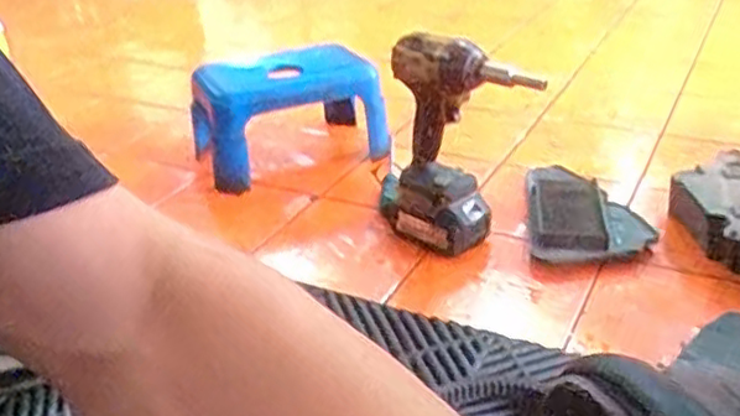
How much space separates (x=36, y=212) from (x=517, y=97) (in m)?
1.18

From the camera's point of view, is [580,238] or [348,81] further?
[348,81]

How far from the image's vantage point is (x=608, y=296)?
0.82 meters

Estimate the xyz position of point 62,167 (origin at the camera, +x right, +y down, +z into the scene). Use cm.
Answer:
(-9.6, -1.3, 23.7)

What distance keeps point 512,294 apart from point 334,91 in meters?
0.41

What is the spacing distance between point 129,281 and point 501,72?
0.60 meters

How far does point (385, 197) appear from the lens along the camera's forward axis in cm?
101.2

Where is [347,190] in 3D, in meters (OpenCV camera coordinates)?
(-0.033, -0.026, 1.085)

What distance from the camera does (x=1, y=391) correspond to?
2.411ft

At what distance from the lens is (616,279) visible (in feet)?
2.79

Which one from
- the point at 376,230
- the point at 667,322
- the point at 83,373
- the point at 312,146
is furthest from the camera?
the point at 312,146

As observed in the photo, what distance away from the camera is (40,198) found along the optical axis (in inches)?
8.98

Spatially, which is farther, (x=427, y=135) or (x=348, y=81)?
(x=348, y=81)

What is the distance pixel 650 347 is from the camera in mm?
781

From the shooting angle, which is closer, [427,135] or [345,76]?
[427,135]

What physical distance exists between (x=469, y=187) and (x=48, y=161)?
68.9 cm

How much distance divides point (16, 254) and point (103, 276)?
26 mm

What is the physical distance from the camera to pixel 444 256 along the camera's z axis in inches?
36.21

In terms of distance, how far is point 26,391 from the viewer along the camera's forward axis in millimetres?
730

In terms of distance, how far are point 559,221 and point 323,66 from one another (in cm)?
43.9

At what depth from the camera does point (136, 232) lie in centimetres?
25.3

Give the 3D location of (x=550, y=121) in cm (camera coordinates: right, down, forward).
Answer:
(31.0, -14.8, 130.4)

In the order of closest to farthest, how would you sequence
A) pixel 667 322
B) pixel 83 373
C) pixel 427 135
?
pixel 83 373 < pixel 667 322 < pixel 427 135
